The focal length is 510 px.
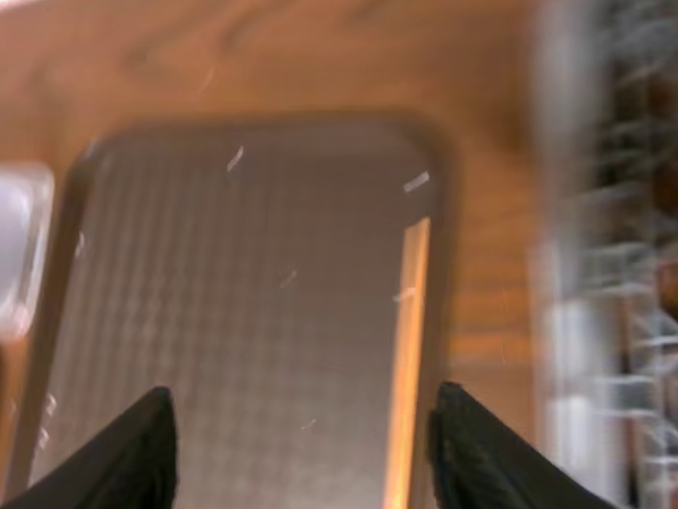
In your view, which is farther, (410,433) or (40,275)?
(40,275)

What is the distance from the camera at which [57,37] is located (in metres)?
0.458

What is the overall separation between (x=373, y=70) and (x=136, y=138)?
197 millimetres

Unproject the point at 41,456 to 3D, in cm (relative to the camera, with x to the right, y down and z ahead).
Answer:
(-22.3, 15.2, 36.9)

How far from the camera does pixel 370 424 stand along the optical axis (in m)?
0.312

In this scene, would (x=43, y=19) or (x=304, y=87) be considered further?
(x=43, y=19)

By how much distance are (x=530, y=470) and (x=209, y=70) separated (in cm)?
39.7

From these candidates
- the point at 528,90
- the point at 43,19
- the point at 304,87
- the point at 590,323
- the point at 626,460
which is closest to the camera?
the point at 626,460

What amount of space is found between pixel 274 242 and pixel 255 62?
147 mm

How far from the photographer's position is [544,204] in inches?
12.31

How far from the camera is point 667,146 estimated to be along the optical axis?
0.291 m

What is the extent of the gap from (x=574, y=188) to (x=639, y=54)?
0.085 meters

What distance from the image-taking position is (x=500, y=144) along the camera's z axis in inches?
12.86

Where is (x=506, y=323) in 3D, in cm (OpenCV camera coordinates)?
(9.6, 3.9, 30.5)

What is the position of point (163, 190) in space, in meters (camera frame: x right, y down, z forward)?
(-0.136, -0.050, 0.386)

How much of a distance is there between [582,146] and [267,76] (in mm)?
222

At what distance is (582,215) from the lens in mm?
295

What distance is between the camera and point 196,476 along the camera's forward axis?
335 mm

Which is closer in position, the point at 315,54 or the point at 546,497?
the point at 546,497

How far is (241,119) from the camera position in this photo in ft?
1.253

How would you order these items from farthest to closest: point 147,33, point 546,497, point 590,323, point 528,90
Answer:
point 147,33, point 528,90, point 590,323, point 546,497

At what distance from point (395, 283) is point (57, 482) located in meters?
0.273

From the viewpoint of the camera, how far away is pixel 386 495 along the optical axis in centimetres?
30.2
